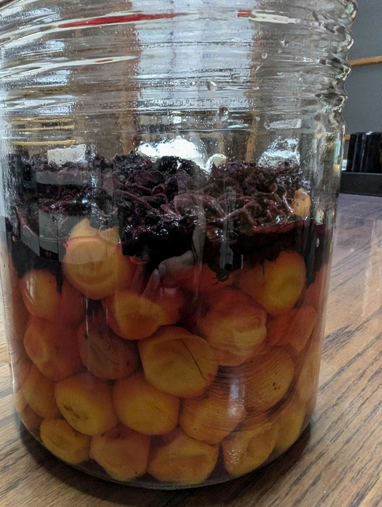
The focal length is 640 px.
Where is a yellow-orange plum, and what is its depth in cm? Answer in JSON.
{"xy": [96, 263], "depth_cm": 29.3}
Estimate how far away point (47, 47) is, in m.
0.309
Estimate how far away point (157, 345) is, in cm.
29.0
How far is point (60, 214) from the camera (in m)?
0.306
